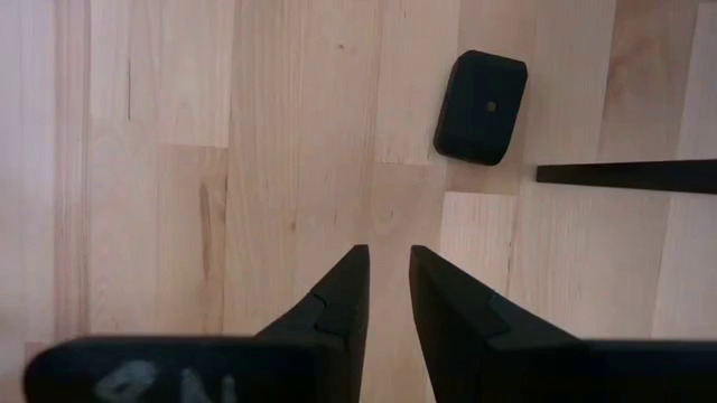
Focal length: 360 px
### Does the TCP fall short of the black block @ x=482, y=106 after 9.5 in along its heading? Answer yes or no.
No

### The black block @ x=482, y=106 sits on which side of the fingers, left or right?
Right

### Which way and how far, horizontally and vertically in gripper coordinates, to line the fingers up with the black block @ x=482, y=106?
Right by 2.4 in / up by 1.4 in

